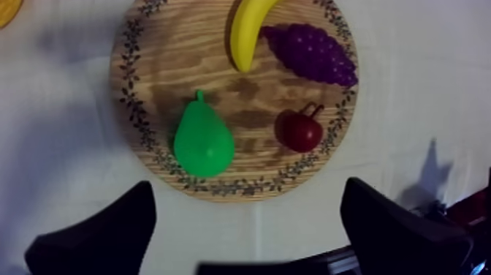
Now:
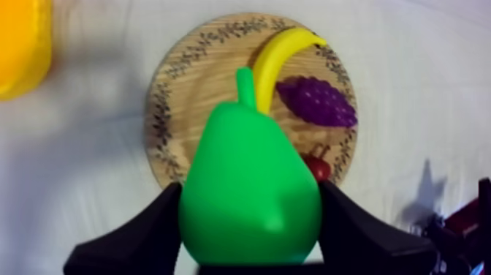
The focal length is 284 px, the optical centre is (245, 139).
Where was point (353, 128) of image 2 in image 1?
[352, 89]
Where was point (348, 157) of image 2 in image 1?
[345, 122]
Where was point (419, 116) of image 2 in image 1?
[427, 89]
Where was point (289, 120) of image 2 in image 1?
[278, 72]
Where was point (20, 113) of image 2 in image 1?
out of view
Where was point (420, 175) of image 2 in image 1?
[424, 155]
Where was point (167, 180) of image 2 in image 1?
[132, 128]
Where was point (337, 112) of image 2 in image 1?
[334, 64]
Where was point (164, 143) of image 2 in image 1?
[130, 86]
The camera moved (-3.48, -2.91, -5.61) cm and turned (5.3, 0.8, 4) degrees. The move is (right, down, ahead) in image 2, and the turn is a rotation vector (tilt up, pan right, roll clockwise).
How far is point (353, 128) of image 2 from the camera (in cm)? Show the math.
Same point in image 1: (352, 89)
Lens distortion: too large to triangulate
Depth: about 46.5 cm
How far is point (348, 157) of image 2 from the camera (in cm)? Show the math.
Same point in image 1: (345, 122)
Lens distortion: too large to triangulate
Depth: about 47.0 cm
